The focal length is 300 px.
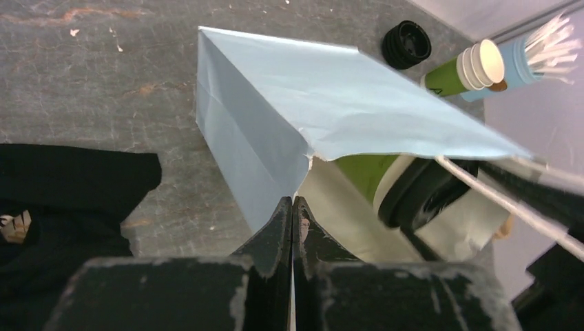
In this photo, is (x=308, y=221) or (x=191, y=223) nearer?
(x=308, y=221)

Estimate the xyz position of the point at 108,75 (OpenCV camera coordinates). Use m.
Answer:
(-0.232, -0.112, 0.363)

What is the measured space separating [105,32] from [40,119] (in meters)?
0.13

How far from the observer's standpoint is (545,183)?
0.599 ft

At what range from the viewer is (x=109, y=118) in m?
0.36

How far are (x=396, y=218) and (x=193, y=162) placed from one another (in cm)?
28.3

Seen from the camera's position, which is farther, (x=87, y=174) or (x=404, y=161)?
(x=87, y=174)

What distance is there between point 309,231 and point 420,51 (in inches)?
24.88

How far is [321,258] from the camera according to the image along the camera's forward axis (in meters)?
0.08

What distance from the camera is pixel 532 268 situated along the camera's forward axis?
7.98 inches

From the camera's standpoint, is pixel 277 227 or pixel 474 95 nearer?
pixel 277 227

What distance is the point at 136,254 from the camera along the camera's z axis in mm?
355

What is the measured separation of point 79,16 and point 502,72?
71.8 centimetres

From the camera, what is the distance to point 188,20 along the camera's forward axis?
0.42m

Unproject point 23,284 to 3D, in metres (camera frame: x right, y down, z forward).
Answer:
(-0.233, 0.100, 0.252)

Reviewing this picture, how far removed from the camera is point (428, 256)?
211mm

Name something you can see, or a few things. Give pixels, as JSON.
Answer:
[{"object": "light blue paper bag", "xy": [324, 103]}]

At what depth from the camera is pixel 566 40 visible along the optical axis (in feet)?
2.38
